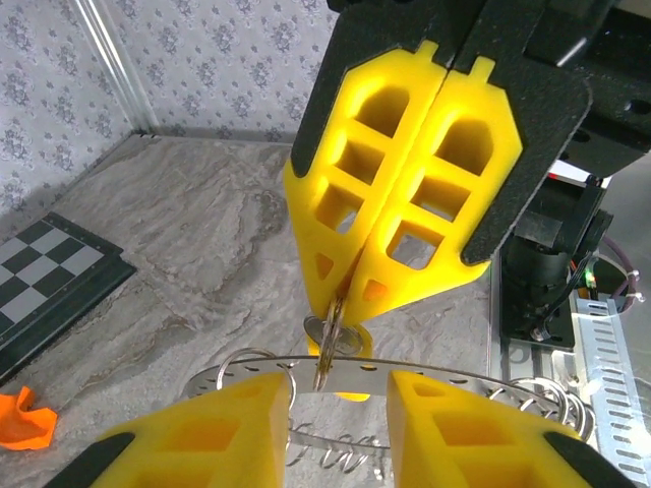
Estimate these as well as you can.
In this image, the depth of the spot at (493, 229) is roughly 8cm.
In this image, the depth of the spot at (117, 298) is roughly 51cm.
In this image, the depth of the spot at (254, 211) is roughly 61cm.
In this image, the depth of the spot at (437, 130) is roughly 8cm.
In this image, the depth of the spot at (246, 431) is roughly 7cm.
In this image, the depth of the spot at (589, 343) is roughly 40cm.
